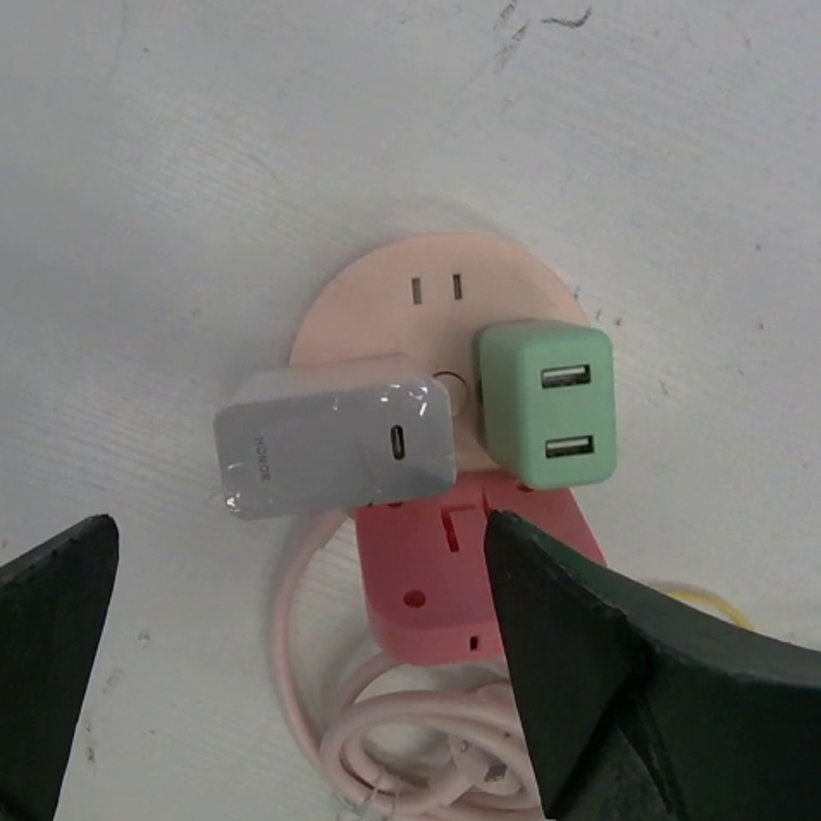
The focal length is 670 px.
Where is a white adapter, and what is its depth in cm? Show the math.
Location: (341, 434)
Opposite edges: (216, 450), (452, 421)
Apparent size = √((452 − 216)² + (450 − 421)²) = 238 px
Physical size ≈ 5.5 cm
Depth = focal length × physical size / apparent size = 670 × 5.5 / 238 = 15.5 cm
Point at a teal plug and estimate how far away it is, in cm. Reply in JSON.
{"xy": [544, 372], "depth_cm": 16.4}
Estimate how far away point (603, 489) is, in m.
0.247
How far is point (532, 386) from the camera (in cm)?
16.5
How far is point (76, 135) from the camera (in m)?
0.220
